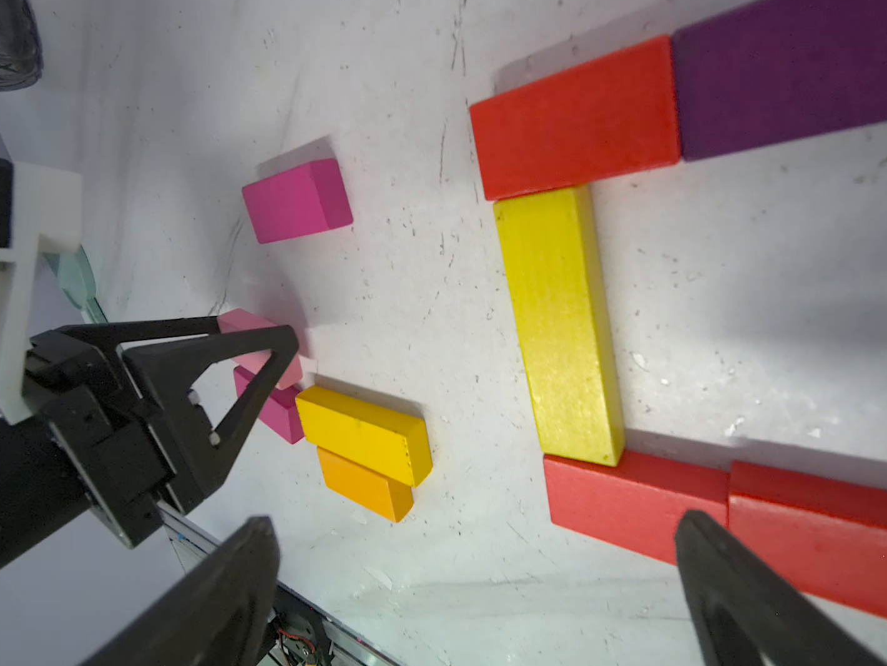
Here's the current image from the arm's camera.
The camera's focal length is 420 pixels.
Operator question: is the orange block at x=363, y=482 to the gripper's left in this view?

yes

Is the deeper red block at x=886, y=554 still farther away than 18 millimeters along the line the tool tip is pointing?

no

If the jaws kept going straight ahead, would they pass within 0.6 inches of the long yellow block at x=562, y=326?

no

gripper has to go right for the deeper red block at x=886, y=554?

yes

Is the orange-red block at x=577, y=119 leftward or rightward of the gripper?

The orange-red block at x=577, y=119? right.

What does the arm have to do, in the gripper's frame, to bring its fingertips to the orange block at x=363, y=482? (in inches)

It's 2.5 inches to the left, 4.2 inches down and 4.2 inches forward.

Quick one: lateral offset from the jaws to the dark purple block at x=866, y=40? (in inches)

Probably 3.0 inches to the right.

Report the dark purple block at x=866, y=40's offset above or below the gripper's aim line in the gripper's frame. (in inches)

Shift 3.7 inches up.

